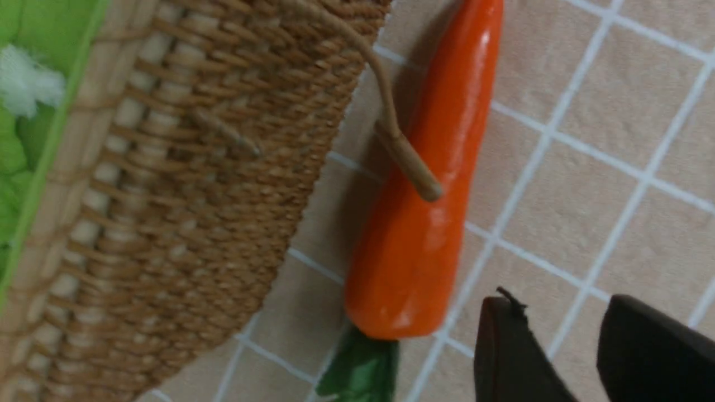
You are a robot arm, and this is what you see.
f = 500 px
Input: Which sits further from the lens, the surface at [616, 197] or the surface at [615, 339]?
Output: Of the pair the surface at [615, 339] and the surface at [616, 197], the one farther out is the surface at [616, 197].
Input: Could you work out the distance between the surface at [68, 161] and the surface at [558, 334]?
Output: A string stretched from the surface at [68, 161] to the surface at [558, 334] would measure 182 mm.
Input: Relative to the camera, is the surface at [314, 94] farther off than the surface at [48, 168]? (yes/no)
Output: Yes
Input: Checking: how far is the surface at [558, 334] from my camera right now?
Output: From the lens, the surface at [558, 334] is about 204 mm away.
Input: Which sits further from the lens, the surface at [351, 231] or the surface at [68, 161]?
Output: Between the surface at [351, 231] and the surface at [68, 161], the one that lies farther from the camera is the surface at [351, 231].
